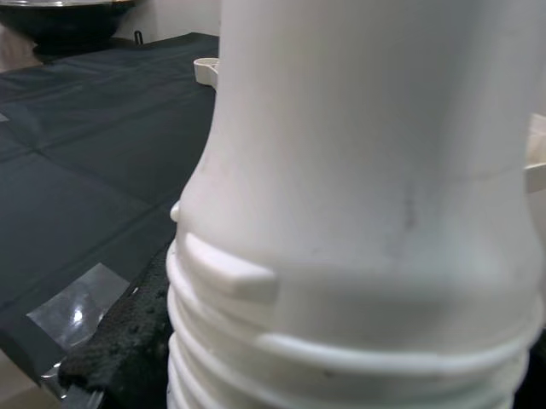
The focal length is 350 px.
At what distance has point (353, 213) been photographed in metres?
0.057

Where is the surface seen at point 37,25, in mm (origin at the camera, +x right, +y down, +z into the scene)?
(-600, -459, 875)

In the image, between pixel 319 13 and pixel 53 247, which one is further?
pixel 53 247

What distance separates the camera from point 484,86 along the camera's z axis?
5.6 cm

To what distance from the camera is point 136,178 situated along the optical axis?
37.9cm

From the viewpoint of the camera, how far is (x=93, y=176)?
37.9 cm

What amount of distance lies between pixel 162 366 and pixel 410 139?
2.38 inches

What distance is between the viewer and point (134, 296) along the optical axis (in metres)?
0.066

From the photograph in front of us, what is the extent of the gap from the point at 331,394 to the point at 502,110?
57mm

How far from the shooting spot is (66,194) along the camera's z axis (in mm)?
351

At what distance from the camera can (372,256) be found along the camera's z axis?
0.181 feet

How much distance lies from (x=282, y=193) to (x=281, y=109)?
0.015 m

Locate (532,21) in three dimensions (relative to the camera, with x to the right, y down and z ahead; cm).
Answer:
(5.1, -3.6, 6.7)

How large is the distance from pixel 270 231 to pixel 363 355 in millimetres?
24

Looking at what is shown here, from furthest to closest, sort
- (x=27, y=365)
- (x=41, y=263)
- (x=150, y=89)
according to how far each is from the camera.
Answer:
(x=150, y=89), (x=41, y=263), (x=27, y=365)

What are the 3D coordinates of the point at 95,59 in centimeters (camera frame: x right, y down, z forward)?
(-40.0, -32.9, 76.8)

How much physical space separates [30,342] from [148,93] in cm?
46.9

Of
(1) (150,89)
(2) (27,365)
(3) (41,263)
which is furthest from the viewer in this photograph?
(1) (150,89)

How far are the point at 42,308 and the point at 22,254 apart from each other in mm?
68

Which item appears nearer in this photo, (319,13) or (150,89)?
(319,13)

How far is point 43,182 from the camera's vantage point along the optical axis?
367 mm

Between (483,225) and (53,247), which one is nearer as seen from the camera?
(483,225)

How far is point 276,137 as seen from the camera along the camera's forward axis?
0.061m
